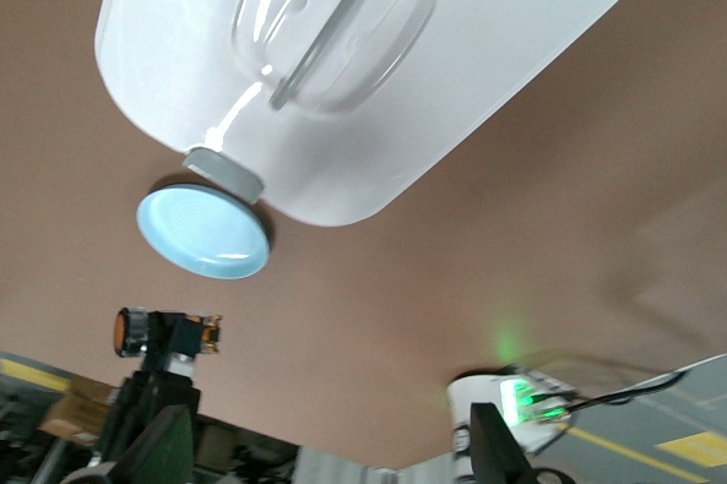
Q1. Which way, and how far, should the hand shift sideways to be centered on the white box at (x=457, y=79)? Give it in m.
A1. Around 0.073 meters right.

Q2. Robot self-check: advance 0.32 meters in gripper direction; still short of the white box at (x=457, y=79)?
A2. No

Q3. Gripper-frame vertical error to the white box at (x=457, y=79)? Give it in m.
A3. It's 0.146 meters up in the gripper's frame.

